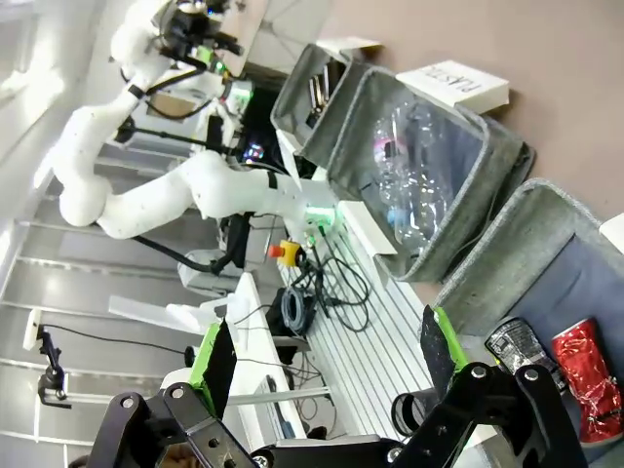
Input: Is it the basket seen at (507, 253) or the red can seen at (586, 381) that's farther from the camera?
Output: basket
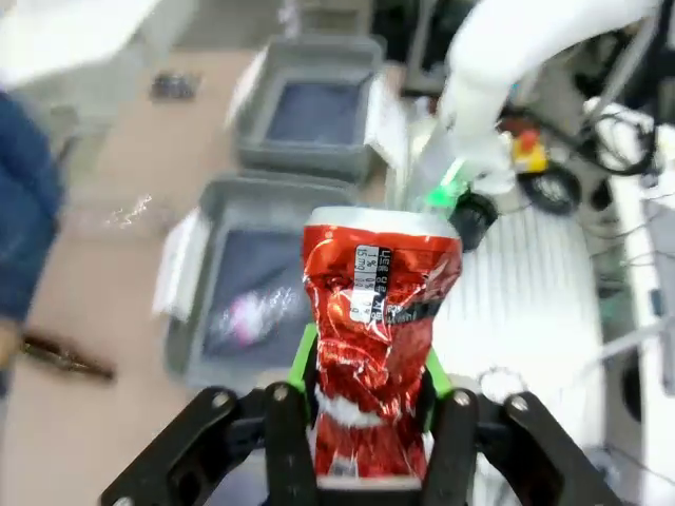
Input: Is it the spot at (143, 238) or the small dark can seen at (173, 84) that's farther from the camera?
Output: small dark can seen at (173, 84)
